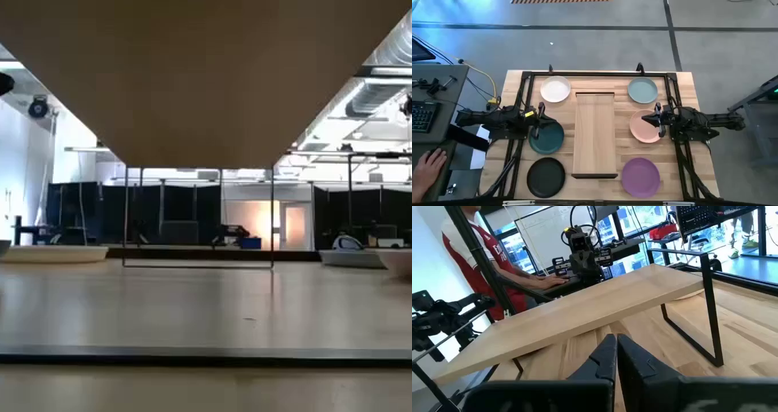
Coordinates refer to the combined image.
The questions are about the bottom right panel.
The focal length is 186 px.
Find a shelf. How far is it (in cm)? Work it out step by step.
Location: (600, 300)
Edges: (451, 360), (686, 272)
Apparent size = √((686 - 451)² + (360 - 272)²) = 251 px
True size ≈ 40.0 cm
Depth = focal length · true size / apparent size = 186 · 40.0 / 251 = 29.6 cm
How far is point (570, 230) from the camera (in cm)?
62.2
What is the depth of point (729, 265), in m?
3.033
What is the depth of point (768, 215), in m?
2.602
